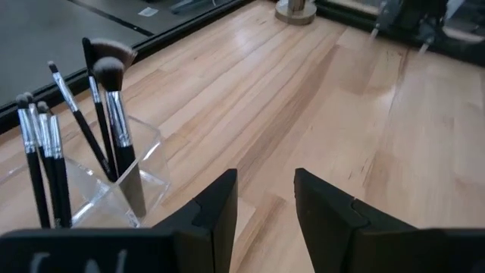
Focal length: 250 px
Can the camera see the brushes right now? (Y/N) Y
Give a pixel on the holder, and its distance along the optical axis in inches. column 140, row 178, 8 inches
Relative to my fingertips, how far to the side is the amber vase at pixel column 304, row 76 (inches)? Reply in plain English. I'd need a view that shows the amber vase, and this one doesn't.
